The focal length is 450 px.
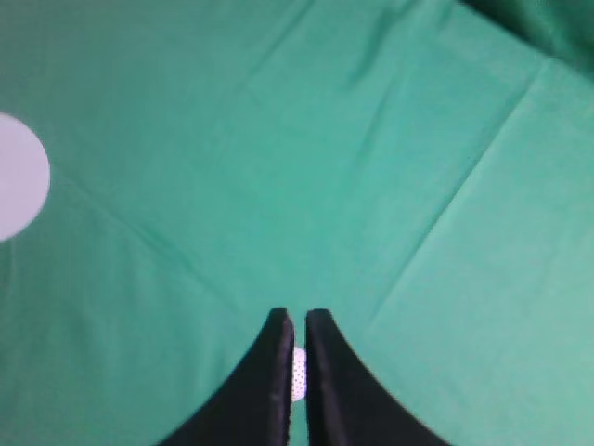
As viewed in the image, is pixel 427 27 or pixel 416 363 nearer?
pixel 416 363

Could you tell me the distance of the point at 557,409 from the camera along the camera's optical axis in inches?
14.06

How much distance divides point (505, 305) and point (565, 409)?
0.289 feet

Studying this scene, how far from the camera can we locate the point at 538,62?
0.424 m

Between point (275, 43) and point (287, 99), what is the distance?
2.33 inches

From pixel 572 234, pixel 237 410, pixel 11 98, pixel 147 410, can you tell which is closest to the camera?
pixel 237 410

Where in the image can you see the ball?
(297, 373)

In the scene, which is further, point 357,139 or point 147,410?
point 357,139

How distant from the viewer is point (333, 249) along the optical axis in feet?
1.284

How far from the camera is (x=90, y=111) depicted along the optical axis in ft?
1.383

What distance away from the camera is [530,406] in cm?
35.8

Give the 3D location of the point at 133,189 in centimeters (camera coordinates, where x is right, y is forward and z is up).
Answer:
(-14.7, 40.5, 1.5)

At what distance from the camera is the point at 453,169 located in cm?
40.4

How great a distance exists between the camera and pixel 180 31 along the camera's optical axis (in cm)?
43.9

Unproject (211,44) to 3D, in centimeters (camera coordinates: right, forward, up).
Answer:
(-8.4, 43.6, 15.4)

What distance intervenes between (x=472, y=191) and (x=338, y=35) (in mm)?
192

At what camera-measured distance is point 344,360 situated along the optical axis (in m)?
0.088

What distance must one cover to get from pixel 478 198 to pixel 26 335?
15.63 inches
